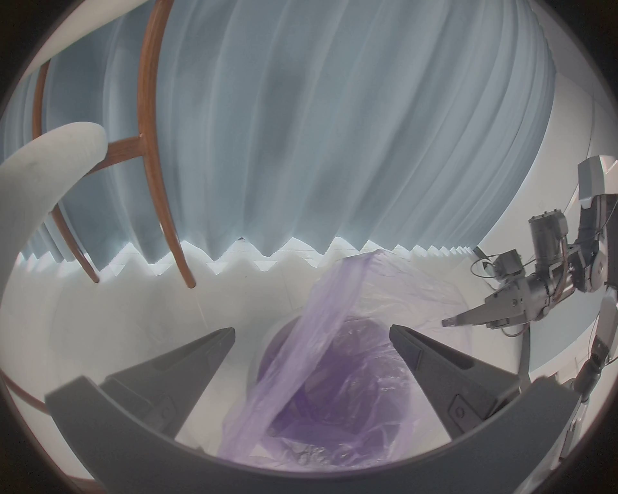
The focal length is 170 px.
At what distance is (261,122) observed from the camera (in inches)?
12.63

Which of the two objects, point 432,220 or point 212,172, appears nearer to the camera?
point 212,172

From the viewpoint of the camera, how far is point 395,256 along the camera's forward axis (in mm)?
826

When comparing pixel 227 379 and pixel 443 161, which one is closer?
pixel 227 379

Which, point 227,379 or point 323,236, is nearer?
point 227,379

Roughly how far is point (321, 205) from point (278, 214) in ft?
0.53

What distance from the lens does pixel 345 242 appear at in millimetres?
767

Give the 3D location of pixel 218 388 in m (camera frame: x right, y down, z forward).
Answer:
(-0.196, 0.308, 0.266)

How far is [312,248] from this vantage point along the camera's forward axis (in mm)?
691

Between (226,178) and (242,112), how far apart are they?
6.13 inches

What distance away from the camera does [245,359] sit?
33.6 cm

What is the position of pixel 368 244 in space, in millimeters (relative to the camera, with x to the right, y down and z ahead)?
(300, -16, 810)

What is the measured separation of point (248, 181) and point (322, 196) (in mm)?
228

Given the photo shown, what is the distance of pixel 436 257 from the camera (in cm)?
100.0

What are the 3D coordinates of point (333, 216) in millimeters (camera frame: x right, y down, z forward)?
(82, -102, 538)

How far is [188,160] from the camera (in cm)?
30.3

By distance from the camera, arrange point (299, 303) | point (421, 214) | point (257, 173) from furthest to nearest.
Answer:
point (421, 214) → point (299, 303) → point (257, 173)

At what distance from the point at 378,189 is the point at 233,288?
59.7cm

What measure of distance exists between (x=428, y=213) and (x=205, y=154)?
922 millimetres

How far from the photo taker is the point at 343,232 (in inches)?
28.66

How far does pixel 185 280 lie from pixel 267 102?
19.45 inches

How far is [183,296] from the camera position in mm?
388

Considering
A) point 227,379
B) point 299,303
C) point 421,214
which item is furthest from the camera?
point 421,214
